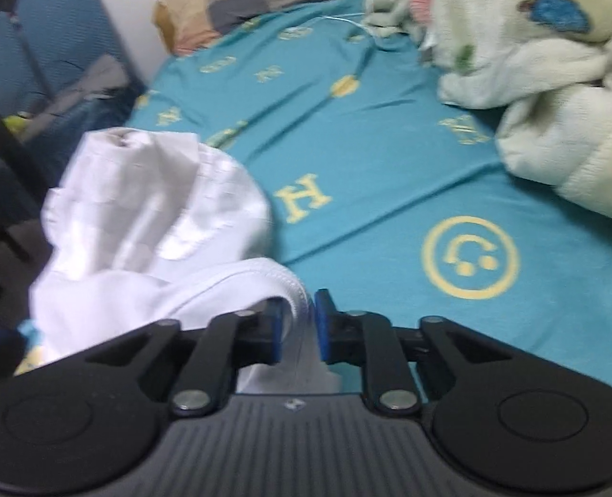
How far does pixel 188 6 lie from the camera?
836 mm

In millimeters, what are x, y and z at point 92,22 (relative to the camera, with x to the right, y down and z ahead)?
(-791, -819, 933)

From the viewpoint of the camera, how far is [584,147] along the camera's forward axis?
0.616ft

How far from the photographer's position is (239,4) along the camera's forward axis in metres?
0.787

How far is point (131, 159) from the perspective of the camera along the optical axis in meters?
0.251

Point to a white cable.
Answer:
(362, 23)

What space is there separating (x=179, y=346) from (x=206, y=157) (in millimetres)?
242

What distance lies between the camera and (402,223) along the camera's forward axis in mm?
283

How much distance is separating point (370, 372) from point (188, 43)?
1.038 m

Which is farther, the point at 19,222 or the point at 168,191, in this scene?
the point at 19,222

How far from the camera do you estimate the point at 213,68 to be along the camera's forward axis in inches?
26.65

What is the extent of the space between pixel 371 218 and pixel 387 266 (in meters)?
0.049

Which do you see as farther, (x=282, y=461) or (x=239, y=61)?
(x=239, y=61)

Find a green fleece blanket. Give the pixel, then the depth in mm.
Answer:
(553, 76), 209 mm

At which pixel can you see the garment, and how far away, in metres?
[147,214], 0.265 metres

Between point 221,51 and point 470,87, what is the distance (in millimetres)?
639

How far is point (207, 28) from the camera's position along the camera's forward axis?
2.662 ft

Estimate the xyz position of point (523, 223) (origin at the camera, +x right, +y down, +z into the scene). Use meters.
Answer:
(0.179, -0.017, 0.253)

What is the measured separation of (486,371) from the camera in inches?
2.51

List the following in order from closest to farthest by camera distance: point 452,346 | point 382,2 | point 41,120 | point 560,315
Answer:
point 452,346 → point 560,315 → point 382,2 → point 41,120
